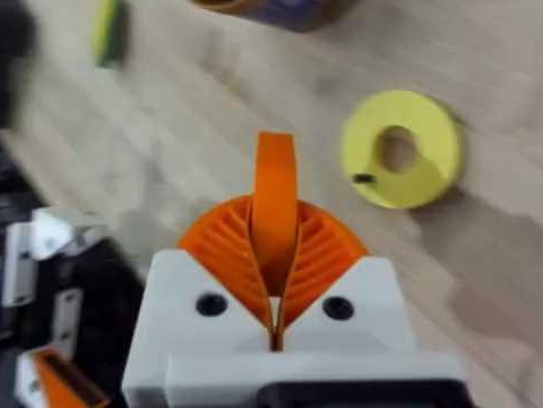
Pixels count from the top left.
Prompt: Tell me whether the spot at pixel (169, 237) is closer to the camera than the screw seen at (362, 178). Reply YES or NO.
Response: NO

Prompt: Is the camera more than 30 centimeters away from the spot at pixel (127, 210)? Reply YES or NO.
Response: YES

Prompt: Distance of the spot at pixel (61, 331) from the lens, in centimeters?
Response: 38.3

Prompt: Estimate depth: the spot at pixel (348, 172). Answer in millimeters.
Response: 346

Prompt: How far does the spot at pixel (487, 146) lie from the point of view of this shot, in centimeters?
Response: 29.9

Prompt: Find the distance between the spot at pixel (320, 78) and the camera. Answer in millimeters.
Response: 372

